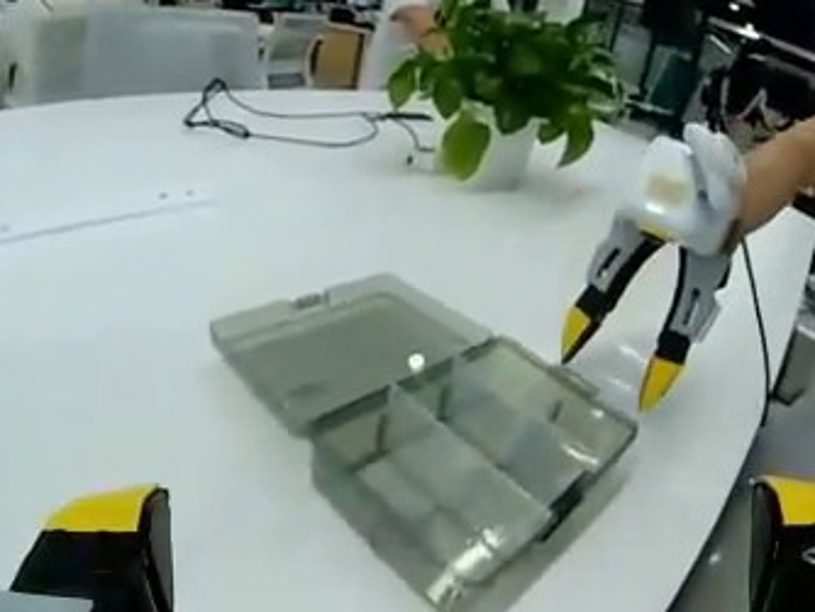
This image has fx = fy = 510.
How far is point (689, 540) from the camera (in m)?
0.264
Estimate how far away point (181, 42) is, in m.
0.993
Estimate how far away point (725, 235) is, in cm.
30.0
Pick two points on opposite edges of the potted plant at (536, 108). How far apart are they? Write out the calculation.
True size ≈ 26.0 cm
Endpoints: (448, 49), (592, 145)
Size in the image = √((592 - 448)² + (145 - 49)²) = 173 px
